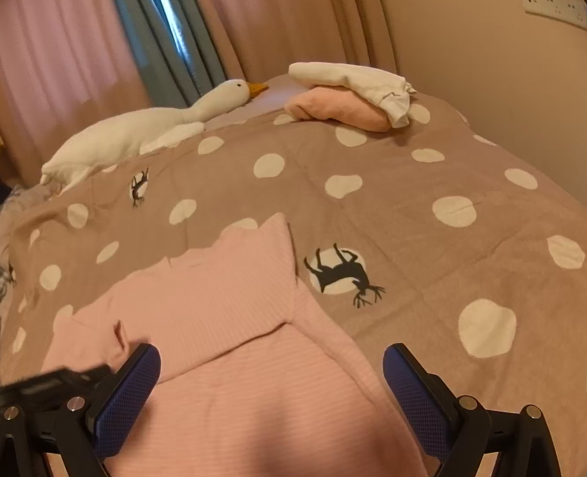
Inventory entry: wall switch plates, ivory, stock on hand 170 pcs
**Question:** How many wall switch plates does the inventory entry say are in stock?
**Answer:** 170 pcs

**Question:** What's the z-distance of the white goose plush at pixel (152, 128) from the camera (mm)? Digits only.
**Answer:** 717

**Question:** what is distance of the spot at (248, 350) to the camera
(Unit: mm) Digits only.
**Answer:** 249

**Question:** what's the real distance the spot at (248, 350) to the white goose plush at pixel (152, 128)
(Unit: mm) Digits only.
**Answer:** 764

**Question:** Order the spot at (485, 233) and the spot at (317, 424) by distance to the camera: which is closest?
**Answer:** spot at (317, 424)

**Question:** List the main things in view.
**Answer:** Pink garment, spotted bedding, goose plush, curtains, gripper

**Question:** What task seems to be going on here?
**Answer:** A gripper seems to be folding or spreading out a pink garment on a bed.

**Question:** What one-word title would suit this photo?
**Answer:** Laundry

